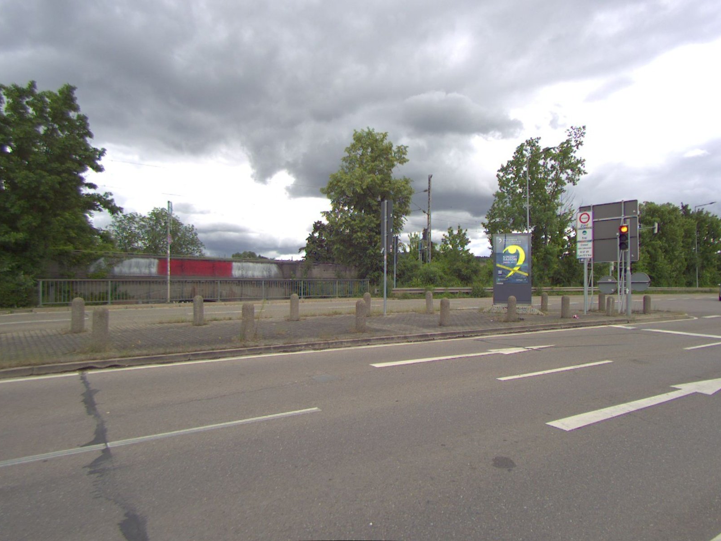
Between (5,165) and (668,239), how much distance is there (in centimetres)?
6240

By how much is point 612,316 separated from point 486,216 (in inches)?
923

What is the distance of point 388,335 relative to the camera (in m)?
9.88

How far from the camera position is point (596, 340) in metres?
10.3

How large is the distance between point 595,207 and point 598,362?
13.1 meters

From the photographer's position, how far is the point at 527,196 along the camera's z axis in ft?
125

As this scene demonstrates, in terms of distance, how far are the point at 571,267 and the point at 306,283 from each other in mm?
25651

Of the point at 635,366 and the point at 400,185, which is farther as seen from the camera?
the point at 400,185

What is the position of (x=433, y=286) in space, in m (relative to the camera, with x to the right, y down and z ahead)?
(4.76, 0.98, 29.09)

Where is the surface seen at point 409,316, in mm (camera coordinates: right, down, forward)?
(1514, 1362, 13778)

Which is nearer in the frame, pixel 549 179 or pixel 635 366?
pixel 635 366

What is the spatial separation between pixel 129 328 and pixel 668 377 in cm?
1055

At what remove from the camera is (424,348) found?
9037mm

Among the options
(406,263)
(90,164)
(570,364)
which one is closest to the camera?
(570,364)

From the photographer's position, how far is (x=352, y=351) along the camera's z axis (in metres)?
8.50

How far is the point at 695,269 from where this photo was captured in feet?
202

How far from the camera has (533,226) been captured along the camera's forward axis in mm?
39521

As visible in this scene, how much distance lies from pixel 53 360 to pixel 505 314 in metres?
11.3

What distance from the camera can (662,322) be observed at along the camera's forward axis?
14464mm

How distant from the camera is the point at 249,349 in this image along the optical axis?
814 cm

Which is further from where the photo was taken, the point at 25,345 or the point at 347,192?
the point at 347,192

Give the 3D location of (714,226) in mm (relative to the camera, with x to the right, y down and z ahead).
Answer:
(48306, -5809, 61510)

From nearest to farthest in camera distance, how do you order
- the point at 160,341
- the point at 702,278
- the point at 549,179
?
the point at 160,341 < the point at 549,179 < the point at 702,278
